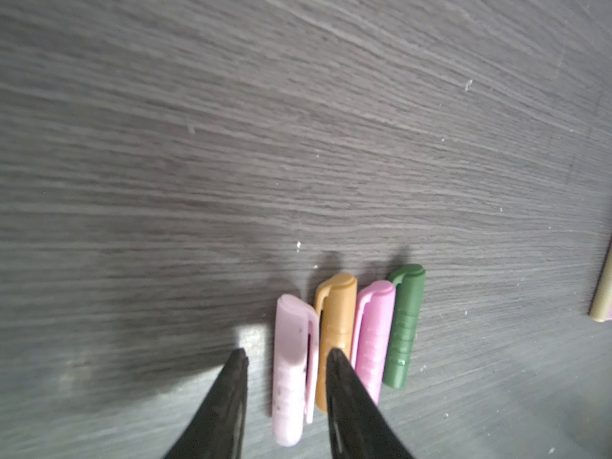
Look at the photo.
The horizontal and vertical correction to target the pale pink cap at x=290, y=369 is 3 mm to the right and 6 mm down.
